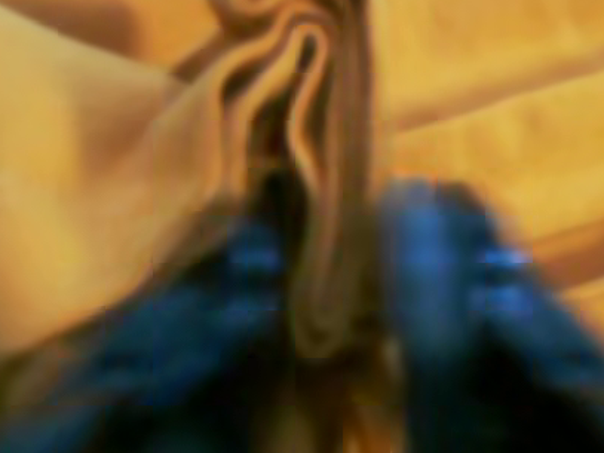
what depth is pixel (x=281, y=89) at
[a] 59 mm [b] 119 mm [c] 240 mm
b
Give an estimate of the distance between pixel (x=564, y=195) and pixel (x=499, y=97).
24 mm
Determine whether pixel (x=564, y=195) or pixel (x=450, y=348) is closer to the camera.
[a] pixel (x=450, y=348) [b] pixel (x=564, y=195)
a
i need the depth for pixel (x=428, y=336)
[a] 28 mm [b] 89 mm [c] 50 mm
b
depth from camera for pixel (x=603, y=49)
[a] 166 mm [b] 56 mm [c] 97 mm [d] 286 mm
a
